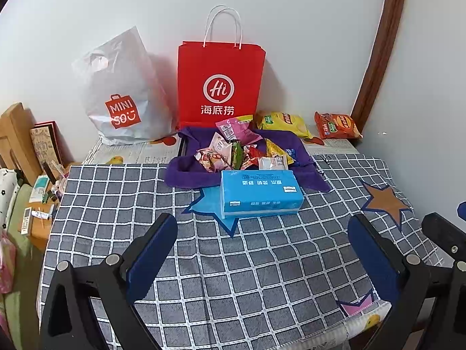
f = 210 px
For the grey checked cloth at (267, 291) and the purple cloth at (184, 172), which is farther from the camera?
the purple cloth
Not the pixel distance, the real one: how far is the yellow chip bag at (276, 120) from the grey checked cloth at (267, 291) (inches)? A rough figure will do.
roughly 20 in
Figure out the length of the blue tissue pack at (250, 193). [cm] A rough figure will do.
roughly 16 cm
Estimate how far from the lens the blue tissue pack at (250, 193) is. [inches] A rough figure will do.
roughly 15 in
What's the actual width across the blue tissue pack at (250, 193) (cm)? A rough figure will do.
roughly 9 cm
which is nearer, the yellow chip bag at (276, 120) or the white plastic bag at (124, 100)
the white plastic bag
